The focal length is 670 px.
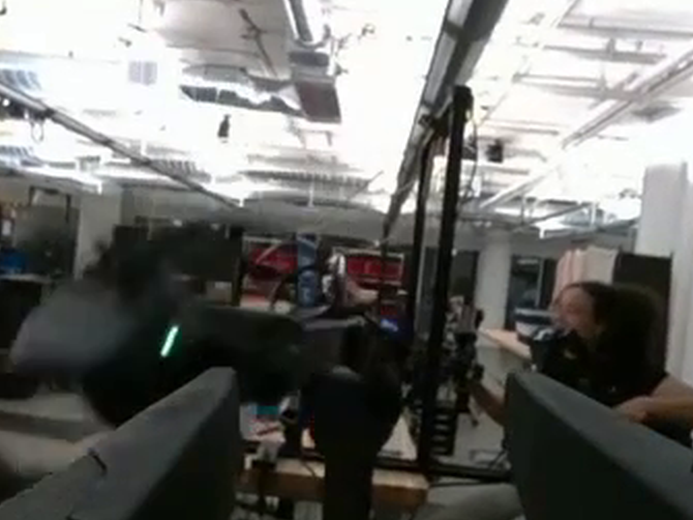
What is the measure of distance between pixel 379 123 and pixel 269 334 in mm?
5495

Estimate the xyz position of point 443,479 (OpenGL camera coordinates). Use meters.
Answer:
(0.267, -0.609, -1.845)

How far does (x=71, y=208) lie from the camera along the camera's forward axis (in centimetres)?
559.1

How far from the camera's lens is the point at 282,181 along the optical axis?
18.798ft

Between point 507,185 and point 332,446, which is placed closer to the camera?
point 332,446

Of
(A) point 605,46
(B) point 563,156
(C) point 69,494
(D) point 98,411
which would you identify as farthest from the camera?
(B) point 563,156

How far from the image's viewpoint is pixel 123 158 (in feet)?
18.687

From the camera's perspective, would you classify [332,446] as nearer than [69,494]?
No

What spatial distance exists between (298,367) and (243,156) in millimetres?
5492

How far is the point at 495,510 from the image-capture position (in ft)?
5.901

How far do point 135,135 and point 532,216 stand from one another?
3.354 m

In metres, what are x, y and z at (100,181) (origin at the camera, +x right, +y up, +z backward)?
(-2.110, 0.670, -5.668)

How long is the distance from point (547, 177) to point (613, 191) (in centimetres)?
51.5

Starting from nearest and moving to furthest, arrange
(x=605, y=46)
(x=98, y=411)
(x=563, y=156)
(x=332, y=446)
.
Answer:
(x=98, y=411) → (x=332, y=446) → (x=605, y=46) → (x=563, y=156)

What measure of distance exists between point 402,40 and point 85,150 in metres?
2.795

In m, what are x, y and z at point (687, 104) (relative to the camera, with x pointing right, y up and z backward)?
(2.426, 1.102, -4.901)

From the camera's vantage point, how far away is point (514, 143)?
5.506 metres

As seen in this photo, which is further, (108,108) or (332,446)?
(108,108)

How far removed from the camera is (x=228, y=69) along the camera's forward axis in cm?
558.6

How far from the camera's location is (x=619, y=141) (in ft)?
17.426

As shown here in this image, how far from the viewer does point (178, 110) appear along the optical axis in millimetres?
5675

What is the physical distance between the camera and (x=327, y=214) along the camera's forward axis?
570.9 cm
